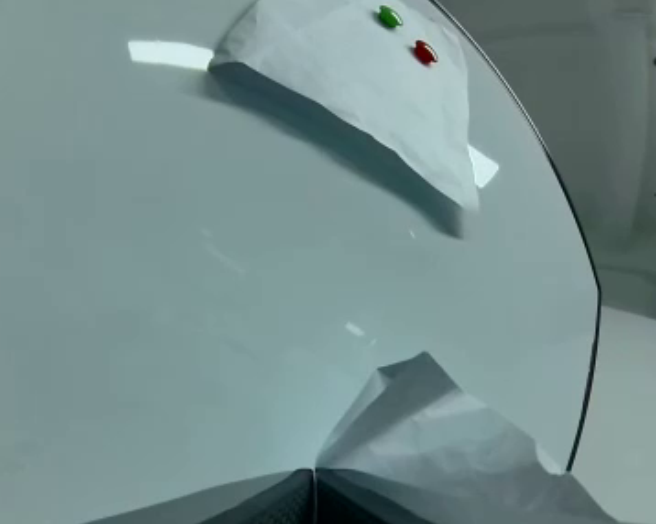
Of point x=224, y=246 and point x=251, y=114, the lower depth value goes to point x=224, y=246.
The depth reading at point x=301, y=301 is 5 in.
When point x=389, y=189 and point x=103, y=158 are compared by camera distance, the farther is point x=389, y=189.
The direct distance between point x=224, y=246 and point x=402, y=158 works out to 5 in.
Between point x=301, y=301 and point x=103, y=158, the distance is 4 in.
